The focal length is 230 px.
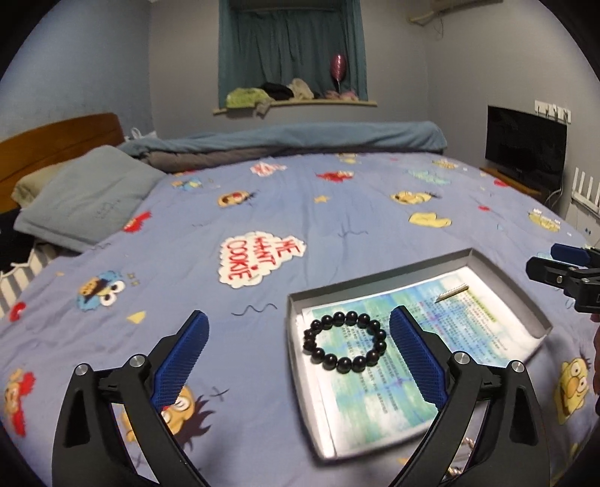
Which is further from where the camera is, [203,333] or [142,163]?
[142,163]

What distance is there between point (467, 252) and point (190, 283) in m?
0.434

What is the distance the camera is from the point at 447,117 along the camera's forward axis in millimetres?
1665

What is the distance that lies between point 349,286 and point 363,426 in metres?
0.166

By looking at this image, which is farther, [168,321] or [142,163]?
[142,163]

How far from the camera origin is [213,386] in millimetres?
194

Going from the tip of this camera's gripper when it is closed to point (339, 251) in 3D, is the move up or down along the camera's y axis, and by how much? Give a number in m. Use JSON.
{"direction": "up", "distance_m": 0.028}

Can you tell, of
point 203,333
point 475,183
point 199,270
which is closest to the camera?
point 203,333

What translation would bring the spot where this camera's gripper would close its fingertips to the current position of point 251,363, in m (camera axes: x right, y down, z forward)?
(-0.051, 0.088, 0.089)

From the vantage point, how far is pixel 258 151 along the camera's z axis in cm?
102.9

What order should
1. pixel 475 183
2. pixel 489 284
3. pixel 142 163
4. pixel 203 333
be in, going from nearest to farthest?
pixel 203 333 → pixel 489 284 → pixel 475 183 → pixel 142 163

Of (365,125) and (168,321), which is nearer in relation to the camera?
(168,321)

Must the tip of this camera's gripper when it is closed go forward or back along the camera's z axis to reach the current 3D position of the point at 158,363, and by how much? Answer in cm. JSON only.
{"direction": "back", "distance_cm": 6.8}

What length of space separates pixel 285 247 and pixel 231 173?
584 millimetres

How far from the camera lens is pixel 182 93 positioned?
1640 millimetres

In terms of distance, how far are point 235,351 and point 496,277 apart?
36.1 centimetres

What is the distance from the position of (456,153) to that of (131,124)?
289.5cm

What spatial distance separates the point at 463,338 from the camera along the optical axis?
0.204 meters

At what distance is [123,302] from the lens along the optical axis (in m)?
0.287

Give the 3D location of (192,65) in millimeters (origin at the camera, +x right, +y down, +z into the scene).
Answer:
(-1026, -1732, 1504)

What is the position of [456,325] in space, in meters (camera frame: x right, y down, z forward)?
(0.188, 0.094, 0.221)

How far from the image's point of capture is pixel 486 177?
70.8 cm

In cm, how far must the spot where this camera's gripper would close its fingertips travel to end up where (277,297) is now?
17.8

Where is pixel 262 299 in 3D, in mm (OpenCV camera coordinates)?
(-50, 69, 302)

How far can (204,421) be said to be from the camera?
15.7cm

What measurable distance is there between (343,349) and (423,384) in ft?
0.559

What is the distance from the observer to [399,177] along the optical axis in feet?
2.321
